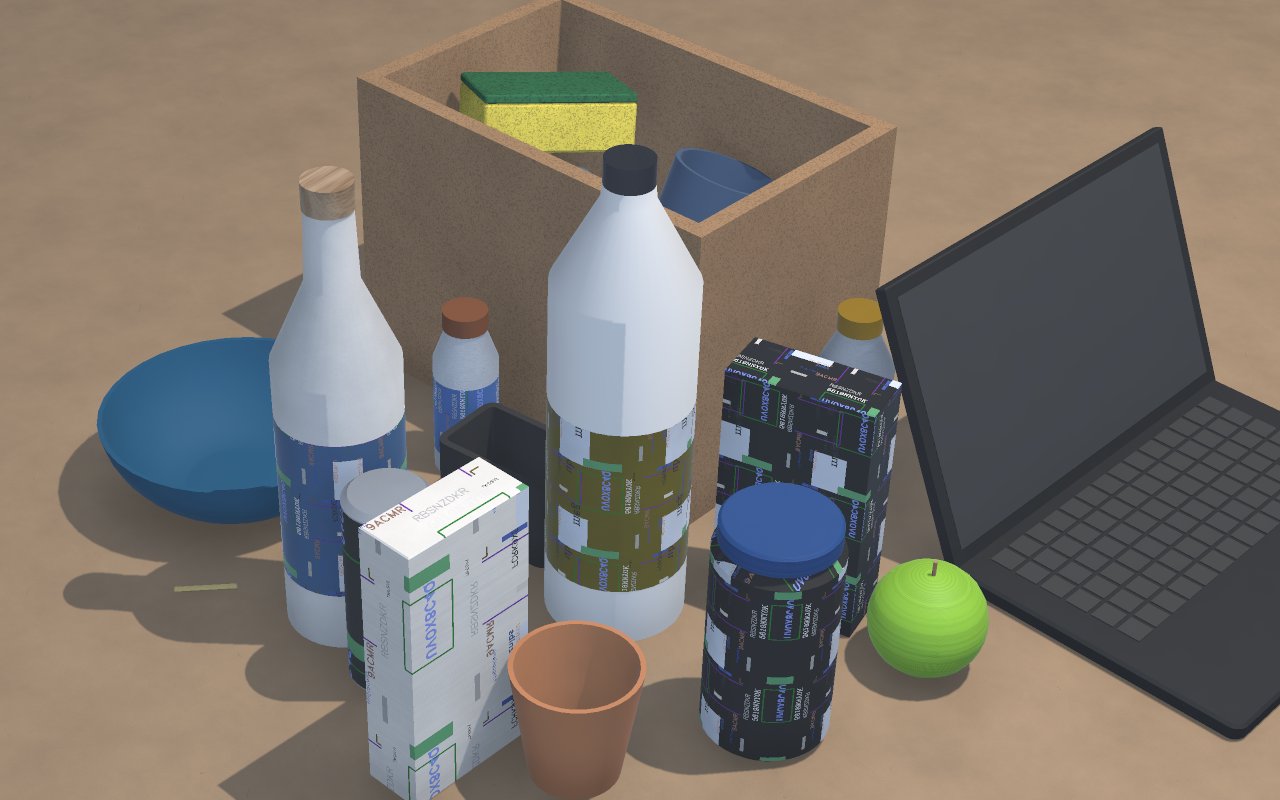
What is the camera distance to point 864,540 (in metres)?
1.31

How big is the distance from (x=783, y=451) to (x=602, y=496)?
0.11 m

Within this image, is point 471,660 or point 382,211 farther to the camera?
point 382,211

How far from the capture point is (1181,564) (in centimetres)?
139.8

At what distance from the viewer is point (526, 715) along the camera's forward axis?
3.919 ft

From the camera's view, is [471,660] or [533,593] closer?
[471,660]

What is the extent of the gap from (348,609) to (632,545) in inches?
6.69

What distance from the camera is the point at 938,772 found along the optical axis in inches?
49.40

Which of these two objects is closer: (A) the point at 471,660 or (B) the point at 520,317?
(A) the point at 471,660

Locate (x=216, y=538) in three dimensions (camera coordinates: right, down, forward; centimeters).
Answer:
(-27.2, 8.9, 140.7)

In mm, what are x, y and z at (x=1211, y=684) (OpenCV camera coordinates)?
(341, 170, 1307)

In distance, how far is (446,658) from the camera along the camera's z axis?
1177mm

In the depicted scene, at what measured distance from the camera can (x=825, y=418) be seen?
4.169 feet

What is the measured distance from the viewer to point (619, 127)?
1489mm

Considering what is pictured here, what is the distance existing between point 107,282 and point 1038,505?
714 mm

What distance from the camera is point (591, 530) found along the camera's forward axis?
50.83 inches

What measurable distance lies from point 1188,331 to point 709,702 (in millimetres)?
511

